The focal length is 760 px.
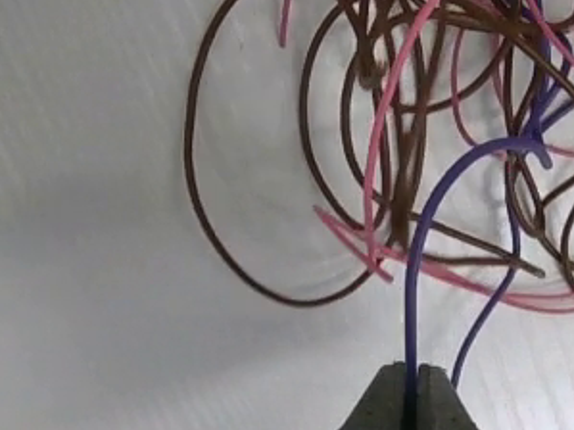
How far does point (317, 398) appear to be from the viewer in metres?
0.185

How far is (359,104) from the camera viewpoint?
16.8cm

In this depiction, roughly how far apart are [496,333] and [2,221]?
11.6 cm

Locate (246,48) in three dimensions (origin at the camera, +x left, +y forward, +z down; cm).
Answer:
(0.9, 16.3, -3.4)

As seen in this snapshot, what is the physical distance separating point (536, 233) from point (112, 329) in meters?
0.102

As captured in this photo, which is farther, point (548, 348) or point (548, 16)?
point (548, 348)

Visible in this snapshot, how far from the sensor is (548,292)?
0.599 feet

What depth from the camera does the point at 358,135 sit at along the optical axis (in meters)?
0.169

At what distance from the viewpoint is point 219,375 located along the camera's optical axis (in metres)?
0.181

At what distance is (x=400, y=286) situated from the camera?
0.588 ft

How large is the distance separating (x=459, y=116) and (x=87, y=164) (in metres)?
0.081

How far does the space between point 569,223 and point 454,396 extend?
0.079 meters

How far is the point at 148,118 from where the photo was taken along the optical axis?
0.542 ft

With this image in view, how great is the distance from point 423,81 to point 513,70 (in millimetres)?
21

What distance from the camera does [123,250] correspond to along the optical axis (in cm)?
17.2

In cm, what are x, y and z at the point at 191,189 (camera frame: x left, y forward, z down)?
(2.1, 16.9, -0.5)

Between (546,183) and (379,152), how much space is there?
0.042 meters

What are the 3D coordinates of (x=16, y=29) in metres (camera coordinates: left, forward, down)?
(0.052, 0.160, -0.035)

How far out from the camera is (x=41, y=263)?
171 mm

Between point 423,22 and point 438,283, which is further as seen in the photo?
point 438,283
